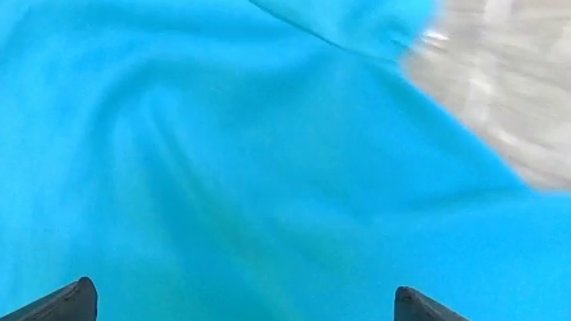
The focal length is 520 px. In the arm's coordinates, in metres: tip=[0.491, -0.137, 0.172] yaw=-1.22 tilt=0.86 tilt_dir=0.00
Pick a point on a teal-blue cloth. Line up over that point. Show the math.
Teal-blue cloth: at (177, 117)
Going straight down, the gripper lands at: (152, 241)
Error right in the picture ≈ 0.013 m
Error up in the picture ≈ 0.069 m
Picture right, in the arm's axes = (cos(yaw), sin(yaw)) = (cos(-1.22), sin(-1.22)) = (0.344, -0.939)
Picture up, in the arm's axes = (-sin(yaw), cos(yaw)) = (0.939, 0.344)
Move = error right × picture right + error up × picture up = 0.013 × (0.344, -0.939) + 0.069 × (0.939, 0.344) = (0.069, 0.012) m
New position = tip + move = (0.491, -0.137) + (0.069, 0.012) = (0.560, -0.125) m
Distance to move = √(0.069² + 0.012²) = 0.070 m
Lined up to begin with (within 0.02 m)? 0.070 ≥ 0.02, so no
